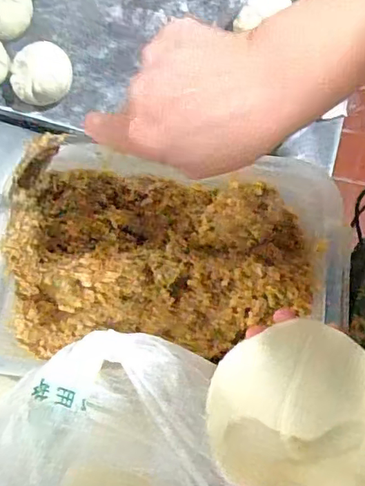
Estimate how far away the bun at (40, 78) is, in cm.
59.0
